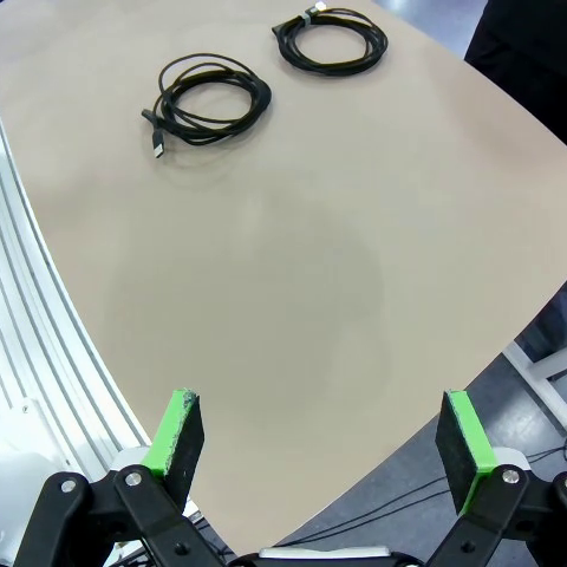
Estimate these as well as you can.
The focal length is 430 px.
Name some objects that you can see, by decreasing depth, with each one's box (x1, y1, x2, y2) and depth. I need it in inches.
- coiled black cable: [273, 7, 389, 77], 20.1 in
- coiled black cable: [142, 53, 272, 157], 18.0 in

